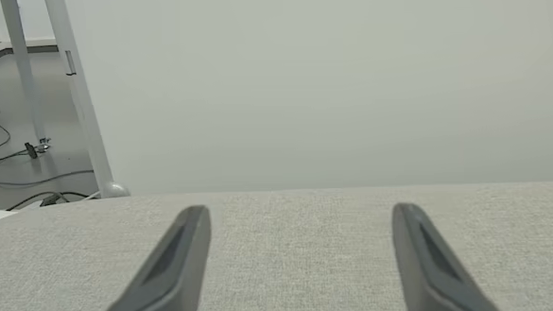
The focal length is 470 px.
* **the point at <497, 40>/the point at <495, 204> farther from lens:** point at <497, 40>
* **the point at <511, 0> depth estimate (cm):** 55.7
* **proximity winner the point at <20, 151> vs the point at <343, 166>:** point at <343, 166>
